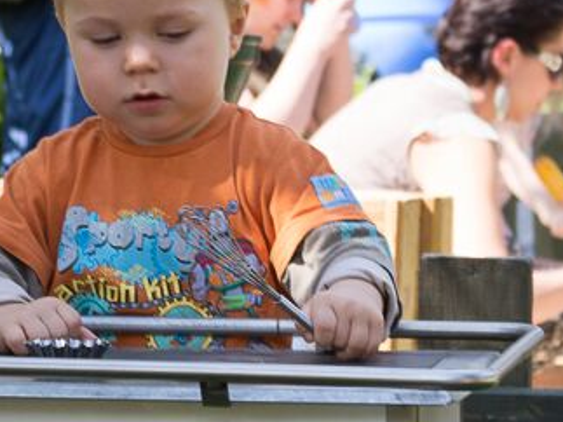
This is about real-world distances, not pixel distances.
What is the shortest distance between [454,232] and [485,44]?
797mm

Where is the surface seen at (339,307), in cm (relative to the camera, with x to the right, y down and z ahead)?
(6, 11, 256)

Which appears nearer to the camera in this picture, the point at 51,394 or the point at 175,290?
the point at 51,394

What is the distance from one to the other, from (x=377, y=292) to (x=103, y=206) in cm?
41

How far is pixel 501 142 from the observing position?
5984 millimetres

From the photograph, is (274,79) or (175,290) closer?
(175,290)

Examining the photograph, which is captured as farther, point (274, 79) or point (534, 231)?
point (534, 231)

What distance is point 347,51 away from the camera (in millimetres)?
5882

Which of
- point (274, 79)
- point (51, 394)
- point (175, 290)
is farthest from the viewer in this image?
point (274, 79)

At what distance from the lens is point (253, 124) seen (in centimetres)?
292

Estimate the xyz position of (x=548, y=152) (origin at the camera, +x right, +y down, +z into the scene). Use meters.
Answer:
(0.96, -0.21, 8.49)

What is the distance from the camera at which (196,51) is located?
9.10 ft

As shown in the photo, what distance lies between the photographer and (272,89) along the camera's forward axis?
5.62m

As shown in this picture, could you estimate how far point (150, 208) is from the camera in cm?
285

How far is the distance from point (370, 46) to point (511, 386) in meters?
8.01

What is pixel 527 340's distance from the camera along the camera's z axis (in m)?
2.71

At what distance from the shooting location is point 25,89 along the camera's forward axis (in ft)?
21.8

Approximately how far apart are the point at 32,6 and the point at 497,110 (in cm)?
139

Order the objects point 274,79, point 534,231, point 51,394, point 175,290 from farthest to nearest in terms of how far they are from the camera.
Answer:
1. point 534,231
2. point 274,79
3. point 175,290
4. point 51,394

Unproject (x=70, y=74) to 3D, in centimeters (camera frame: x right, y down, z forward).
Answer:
(-58, -38, 646)

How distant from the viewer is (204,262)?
2.83 metres

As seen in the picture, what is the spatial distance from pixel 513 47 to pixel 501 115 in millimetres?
234

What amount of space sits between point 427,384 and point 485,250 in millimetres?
2939
